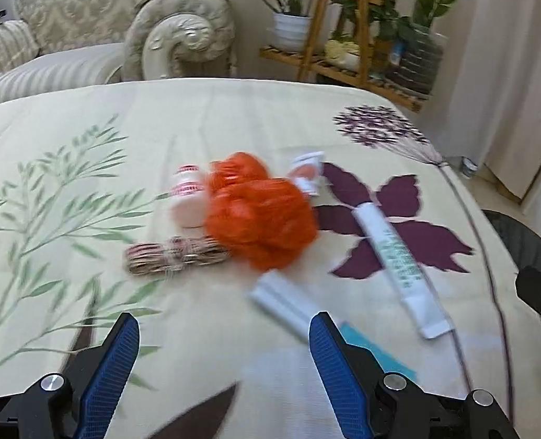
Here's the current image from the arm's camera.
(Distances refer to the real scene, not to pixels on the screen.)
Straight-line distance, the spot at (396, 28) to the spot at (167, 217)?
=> 881 mm.
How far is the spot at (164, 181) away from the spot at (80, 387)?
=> 172 mm.
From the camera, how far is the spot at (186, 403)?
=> 117 mm.
